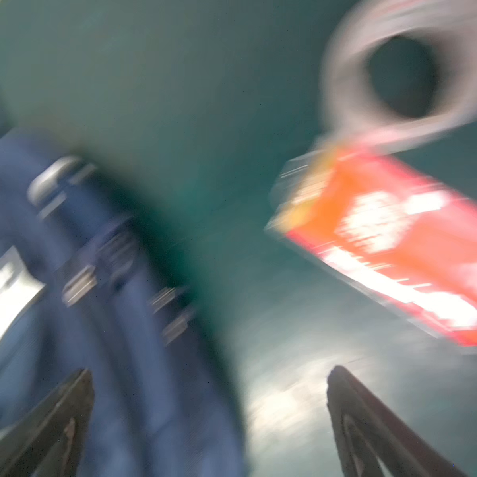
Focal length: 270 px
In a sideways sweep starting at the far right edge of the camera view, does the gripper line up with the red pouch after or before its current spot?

before

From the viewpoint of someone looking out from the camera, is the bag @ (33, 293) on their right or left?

left

